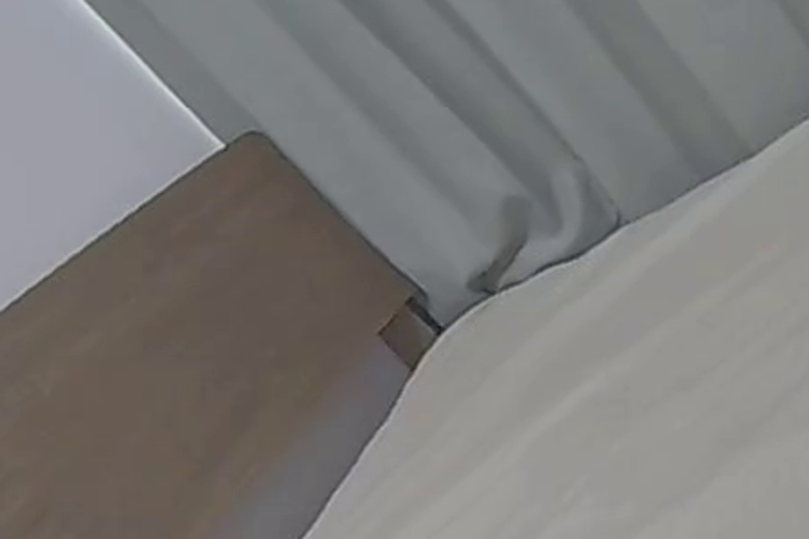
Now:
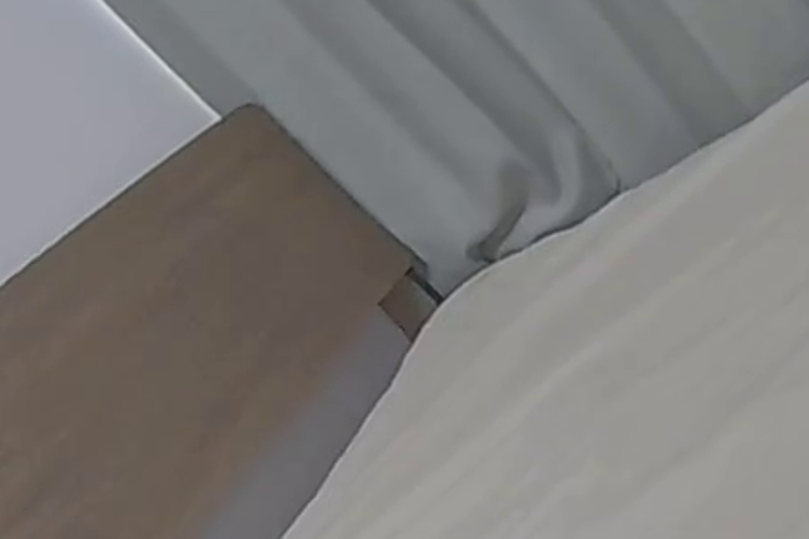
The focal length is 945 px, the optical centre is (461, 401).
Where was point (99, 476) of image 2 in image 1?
[97, 502]
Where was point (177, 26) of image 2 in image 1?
[182, 53]
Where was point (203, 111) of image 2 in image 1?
[207, 139]
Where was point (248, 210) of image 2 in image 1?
[251, 238]
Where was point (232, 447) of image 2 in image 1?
[230, 475]
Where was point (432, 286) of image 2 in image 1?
[432, 317]
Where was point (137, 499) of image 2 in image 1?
[134, 526]
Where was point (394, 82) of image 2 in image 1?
[397, 114]
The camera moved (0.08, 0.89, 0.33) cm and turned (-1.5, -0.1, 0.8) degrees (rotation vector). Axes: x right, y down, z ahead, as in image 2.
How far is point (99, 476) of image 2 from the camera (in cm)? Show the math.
Same point in image 1: (97, 502)
Lens distortion: too large to triangulate
Estimated depth ≈ 114.3 cm
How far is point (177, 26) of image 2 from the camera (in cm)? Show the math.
Same point in image 1: (182, 53)
Lens distortion: too large to triangulate
Estimated depth ≈ 141.2 cm
